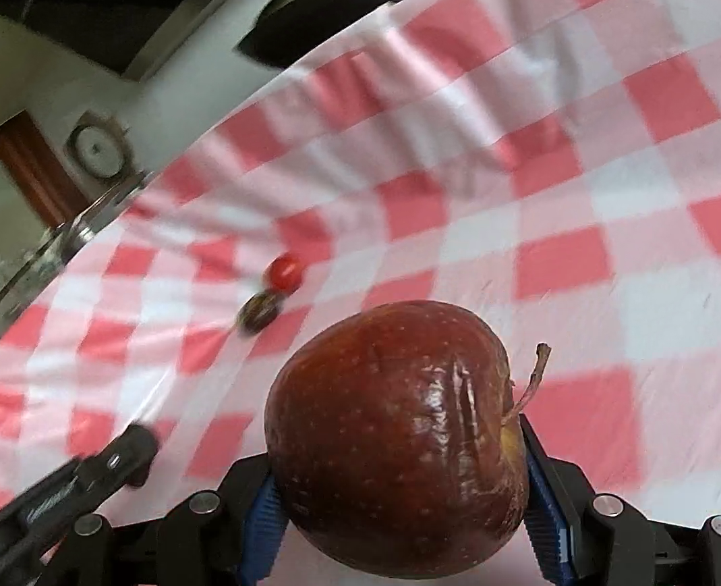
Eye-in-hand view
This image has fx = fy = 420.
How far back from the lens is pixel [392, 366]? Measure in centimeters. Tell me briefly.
Somewhere near 8.0 cm.
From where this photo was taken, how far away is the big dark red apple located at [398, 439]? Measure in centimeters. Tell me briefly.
Its depth is about 7.3 cm.
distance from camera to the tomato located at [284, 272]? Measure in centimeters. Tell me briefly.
It's roughly 37.9 cm from the lens.
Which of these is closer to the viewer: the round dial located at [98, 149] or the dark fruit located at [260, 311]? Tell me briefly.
the dark fruit
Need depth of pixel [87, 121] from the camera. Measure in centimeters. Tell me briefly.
I'd estimate 99.0 cm.
